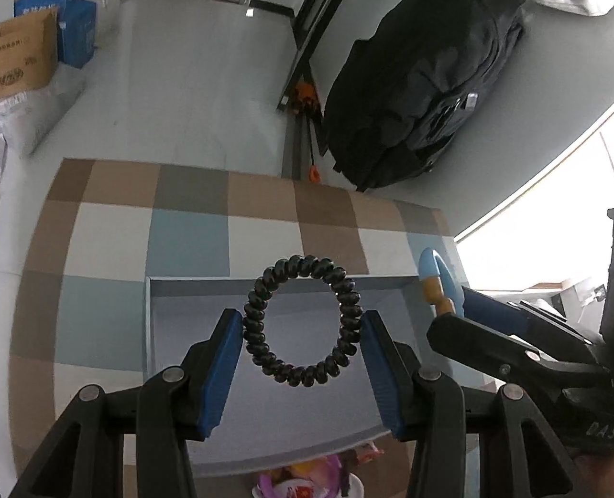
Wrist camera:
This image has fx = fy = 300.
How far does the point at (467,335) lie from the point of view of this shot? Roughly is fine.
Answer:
10 centimeters
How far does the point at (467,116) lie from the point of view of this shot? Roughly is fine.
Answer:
40 centimeters
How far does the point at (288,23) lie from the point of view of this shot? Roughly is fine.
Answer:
171 centimeters
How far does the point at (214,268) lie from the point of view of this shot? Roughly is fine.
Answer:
21 centimeters
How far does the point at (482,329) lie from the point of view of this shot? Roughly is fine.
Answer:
10 centimeters
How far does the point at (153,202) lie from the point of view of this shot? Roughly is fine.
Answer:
21 centimeters
